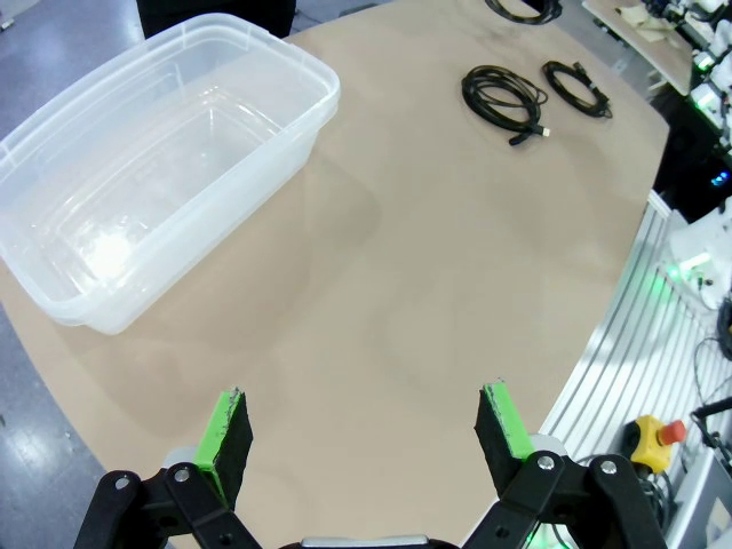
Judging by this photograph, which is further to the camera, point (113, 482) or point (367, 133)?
point (367, 133)

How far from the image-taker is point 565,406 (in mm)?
570

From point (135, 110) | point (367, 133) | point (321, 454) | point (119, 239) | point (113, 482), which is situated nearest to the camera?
point (113, 482)

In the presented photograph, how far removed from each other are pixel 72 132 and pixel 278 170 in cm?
22.6

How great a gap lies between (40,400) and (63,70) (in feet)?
5.367

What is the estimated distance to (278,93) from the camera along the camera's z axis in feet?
1.372

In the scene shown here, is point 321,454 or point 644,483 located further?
point 644,483

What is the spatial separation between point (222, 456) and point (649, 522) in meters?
0.109

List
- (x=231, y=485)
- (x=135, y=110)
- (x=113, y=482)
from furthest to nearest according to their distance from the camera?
1. (x=135, y=110)
2. (x=231, y=485)
3. (x=113, y=482)

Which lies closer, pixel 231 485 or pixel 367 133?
pixel 231 485

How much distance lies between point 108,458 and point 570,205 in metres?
0.630

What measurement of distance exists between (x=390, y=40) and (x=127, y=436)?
65.7cm

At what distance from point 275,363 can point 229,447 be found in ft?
0.840

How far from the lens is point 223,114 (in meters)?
0.450

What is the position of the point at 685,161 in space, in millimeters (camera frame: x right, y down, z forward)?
(1504, -562, 1471)

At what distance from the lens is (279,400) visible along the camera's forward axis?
34.8 centimetres

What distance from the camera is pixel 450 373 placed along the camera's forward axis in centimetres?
39.4

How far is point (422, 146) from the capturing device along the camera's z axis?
0.510m

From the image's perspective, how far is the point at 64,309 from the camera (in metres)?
0.225

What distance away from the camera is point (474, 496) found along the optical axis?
348 mm

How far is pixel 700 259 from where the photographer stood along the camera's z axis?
697 millimetres

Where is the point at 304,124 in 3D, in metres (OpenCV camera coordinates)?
(-0.052, -0.136, 0.339)

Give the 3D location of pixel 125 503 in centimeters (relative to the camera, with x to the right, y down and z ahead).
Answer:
(-5.7, 5.3, 7.7)
